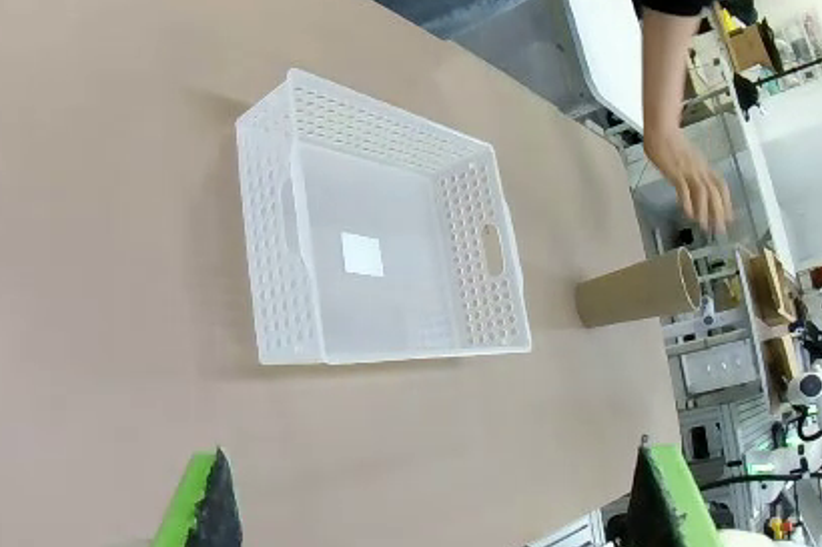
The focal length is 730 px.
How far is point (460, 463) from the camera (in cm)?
65.4
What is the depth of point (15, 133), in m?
0.39
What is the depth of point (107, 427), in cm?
39.6
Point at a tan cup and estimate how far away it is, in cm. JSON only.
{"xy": [662, 285], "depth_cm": 91.7}
